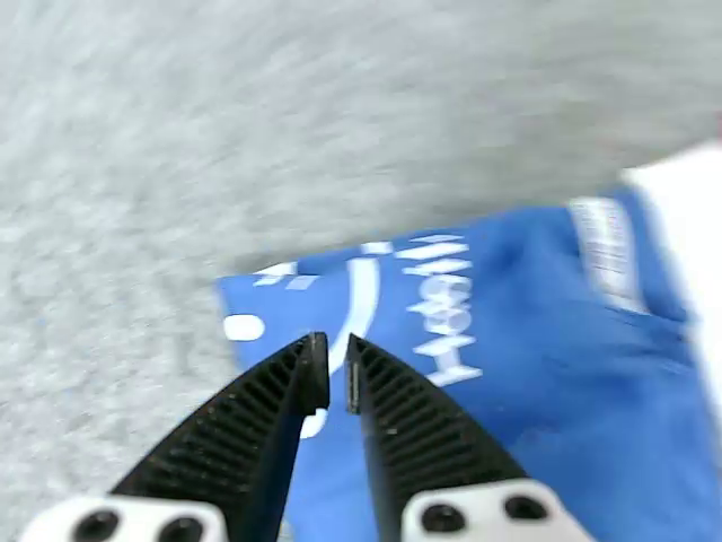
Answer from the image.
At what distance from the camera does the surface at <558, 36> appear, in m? 0.201
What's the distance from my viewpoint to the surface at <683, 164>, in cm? 18.2
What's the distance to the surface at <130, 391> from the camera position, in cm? 20.8
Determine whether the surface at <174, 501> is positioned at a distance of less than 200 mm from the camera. Yep
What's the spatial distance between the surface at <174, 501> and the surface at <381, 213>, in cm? 14.4
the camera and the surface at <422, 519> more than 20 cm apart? Nope
